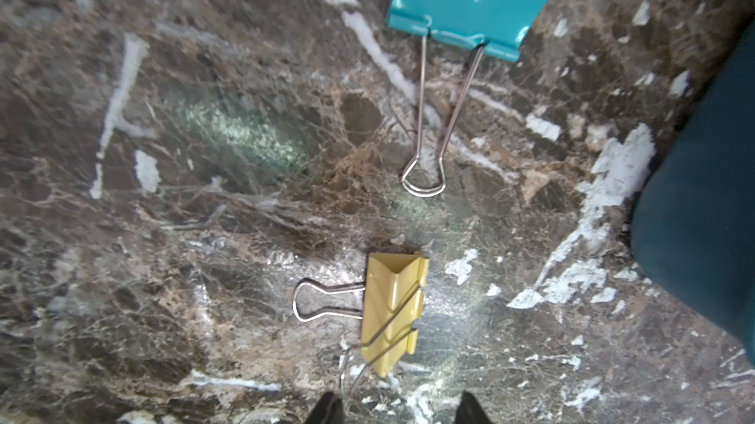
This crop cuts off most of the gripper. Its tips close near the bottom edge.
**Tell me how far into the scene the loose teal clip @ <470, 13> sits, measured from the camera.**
Approximately 0.101 metres

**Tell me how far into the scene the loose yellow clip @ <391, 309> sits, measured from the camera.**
Approximately 0.125 metres

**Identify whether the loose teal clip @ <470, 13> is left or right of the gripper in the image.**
Right

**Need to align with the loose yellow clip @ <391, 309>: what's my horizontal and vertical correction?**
Left 0.002 metres, up 0.007 metres

